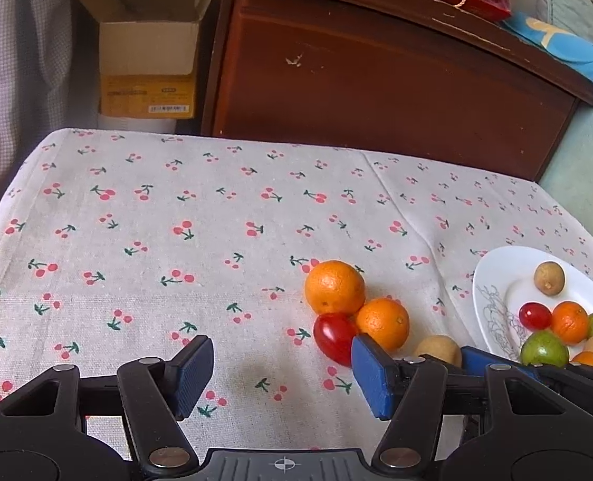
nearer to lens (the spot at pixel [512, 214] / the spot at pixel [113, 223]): spot at pixel [113, 223]
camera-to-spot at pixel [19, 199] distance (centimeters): 21.7
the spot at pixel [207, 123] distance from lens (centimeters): 37.5
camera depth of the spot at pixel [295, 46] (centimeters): 32.7
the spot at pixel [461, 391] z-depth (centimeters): 8.9
